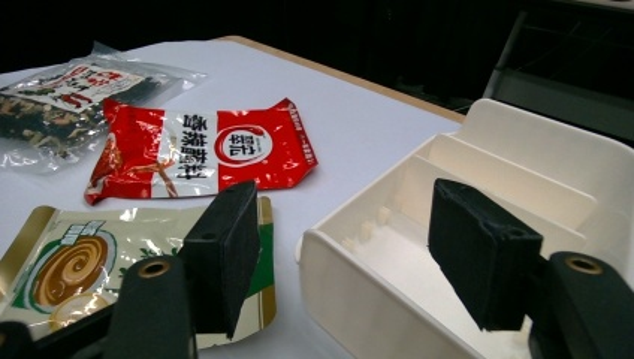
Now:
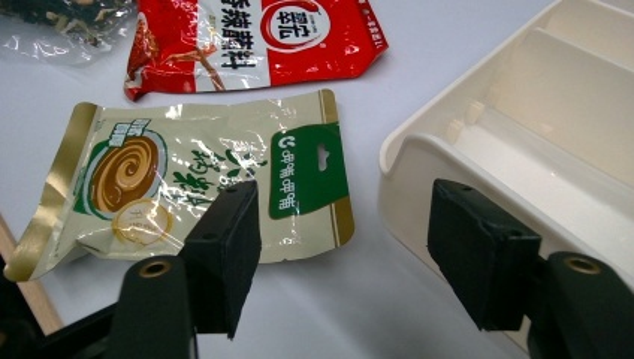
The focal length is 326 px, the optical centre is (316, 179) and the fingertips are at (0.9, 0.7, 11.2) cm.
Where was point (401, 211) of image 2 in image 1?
[313, 294]
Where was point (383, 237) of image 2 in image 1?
[305, 322]
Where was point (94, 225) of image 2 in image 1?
[31, 319]
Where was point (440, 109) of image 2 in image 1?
[351, 212]
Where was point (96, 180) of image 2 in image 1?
[41, 276]
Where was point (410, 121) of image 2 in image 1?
[323, 221]
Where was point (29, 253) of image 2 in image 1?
out of view
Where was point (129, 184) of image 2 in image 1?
[74, 279]
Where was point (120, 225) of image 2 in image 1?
[58, 318]
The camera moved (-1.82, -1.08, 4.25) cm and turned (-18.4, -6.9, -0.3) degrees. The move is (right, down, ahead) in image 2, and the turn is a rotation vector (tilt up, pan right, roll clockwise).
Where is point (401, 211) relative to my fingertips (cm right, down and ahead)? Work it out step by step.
Match in image 1: (313, 294)
Lens distortion: small
Corrected for the turn = (313, 294) rotated by (18.4, 6.9, 0.3) degrees = (351, 185)
Parallax in x = 351 - 401 = -50 px
Pixels from centre = 351 - 316 = 35 px
Depth = (focal length * move right - pixels from centre * move ahead) / parallax = (326 * (-1.82) - 35 * 4.25) / (-50) = (-593.32 - 148.75) / (-50) = -742.07 / (-50) = 14.8 cm
Right of the camera = (x - centre x) * depth / focal length = (401 - 316) * 14.8 / 326 = 3.9 cm
Down from the camera = (y - centre y) * depth / focal length = (211 - 179) * 14.8 / 326 = 1.5 cm
Offset = (right, down, depth) - fingertips = (3.9, 1.5, 14.8) - (0.9, 0.7, 11.2) = (3.0, 0.8, 3.6) cm
Between the fingers? no
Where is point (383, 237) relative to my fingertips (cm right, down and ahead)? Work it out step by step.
Match in image 1: (305, 322)
Lens distortion: small
Corrected for the turn = (305, 322) rotated by (18.4, 6.9, 0.3) degrees = (344, 209)
Parallax in x = 344 - 383 = -39 px
Pixels from centre = 344 - 316 = 28 px
Depth = (focal length * move right - pixels from centre * move ahead) / parallax = (326 * (-1.82) - 28 * 4.25) / (-39) = (-593.32 - 119) / (-39) = -712.32 / (-39) = 18.3 cm
Right of the camera = (x - centre x) * depth / focal length = (383 - 316) * 18.3 / 326 = 3.8 cm
Down from the camera = (y - centre y) * depth / focal length = (237 - 179) * 18.3 / 326 = 3.3 cm
Offset = (right, down, depth) - fingertips = (3.8, 3.3, 18.3) - (0.9, 0.7, 11.2) = (2.9, 2.6, 7.1) cm
Between the fingers? no
